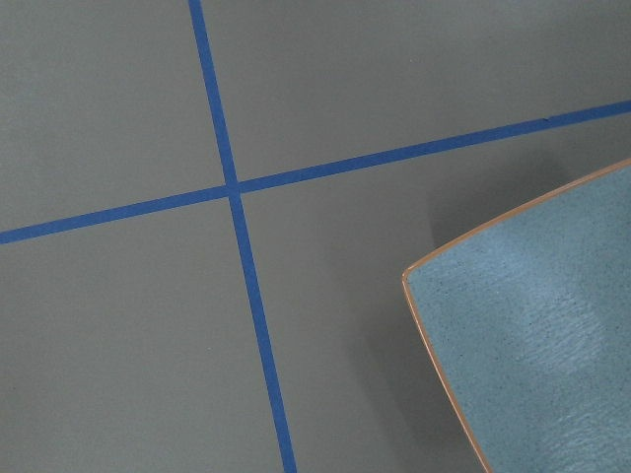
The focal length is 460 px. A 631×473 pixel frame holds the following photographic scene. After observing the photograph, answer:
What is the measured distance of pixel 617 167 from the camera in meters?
0.318

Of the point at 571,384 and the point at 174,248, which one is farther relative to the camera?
the point at 174,248

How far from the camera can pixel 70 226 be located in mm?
381

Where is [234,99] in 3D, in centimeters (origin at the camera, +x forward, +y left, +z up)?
(38.6, 6.9, 11.8)

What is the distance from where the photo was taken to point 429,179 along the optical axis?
1.256 feet

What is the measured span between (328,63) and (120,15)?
18.2cm

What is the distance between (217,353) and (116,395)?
0.293ft

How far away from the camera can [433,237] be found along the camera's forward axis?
38.1 cm

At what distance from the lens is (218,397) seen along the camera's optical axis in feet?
1.233

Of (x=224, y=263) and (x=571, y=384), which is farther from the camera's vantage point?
(x=224, y=263)

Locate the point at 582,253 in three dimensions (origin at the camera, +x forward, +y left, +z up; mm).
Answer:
(325, -190, -11)

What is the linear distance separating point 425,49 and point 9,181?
0.368 metres

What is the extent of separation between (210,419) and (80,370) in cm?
11.5

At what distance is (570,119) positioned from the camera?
0.385m

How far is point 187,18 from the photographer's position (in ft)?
1.276

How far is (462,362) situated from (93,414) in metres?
0.297

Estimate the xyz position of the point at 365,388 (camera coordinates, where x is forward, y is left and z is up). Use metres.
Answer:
(0.376, -0.041, -0.124)

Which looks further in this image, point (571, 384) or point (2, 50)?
point (2, 50)

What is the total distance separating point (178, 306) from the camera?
14.91 inches

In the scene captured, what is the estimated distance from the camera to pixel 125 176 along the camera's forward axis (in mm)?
383

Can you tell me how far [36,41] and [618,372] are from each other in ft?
1.726
